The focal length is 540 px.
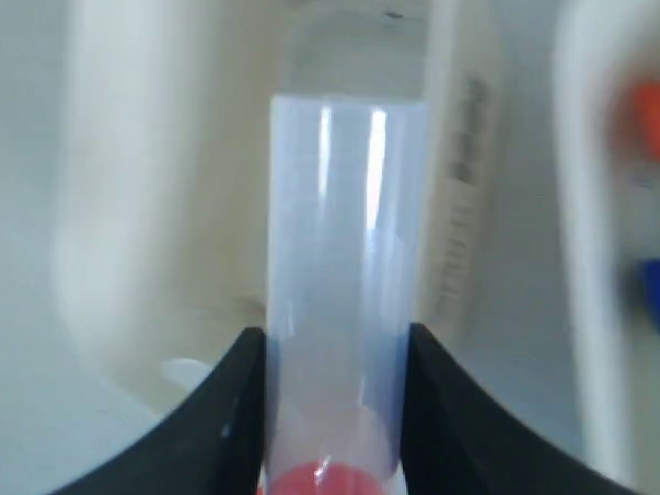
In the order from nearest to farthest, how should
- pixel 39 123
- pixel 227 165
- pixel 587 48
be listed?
pixel 587 48
pixel 227 165
pixel 39 123

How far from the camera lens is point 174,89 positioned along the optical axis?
29.7 centimetres

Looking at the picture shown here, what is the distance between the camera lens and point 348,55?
347mm

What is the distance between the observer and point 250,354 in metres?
0.100

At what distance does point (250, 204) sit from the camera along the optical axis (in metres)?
0.370

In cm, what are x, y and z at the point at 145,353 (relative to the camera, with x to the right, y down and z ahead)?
(-9.8, 5.6, 29.0)

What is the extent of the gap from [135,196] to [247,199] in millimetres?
89

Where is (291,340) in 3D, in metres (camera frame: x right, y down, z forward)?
(-0.007, 0.017, 0.100)

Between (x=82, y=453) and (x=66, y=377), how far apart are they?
68mm

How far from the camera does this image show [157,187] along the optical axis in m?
0.304

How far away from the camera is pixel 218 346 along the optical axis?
33.4 centimetres

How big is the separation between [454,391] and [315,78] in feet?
1.007

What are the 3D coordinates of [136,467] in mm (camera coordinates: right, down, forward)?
(-24, 27, 68)

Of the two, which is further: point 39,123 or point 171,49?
point 39,123

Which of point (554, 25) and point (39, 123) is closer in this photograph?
point (554, 25)

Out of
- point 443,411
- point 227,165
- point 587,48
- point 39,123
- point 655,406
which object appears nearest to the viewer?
point 443,411

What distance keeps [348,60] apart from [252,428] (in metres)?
0.307

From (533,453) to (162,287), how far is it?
27.6 cm

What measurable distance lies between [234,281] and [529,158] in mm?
205

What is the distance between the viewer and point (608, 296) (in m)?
0.275

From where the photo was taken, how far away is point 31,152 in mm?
522

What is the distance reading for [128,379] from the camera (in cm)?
27.0

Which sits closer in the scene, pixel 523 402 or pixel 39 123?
pixel 523 402
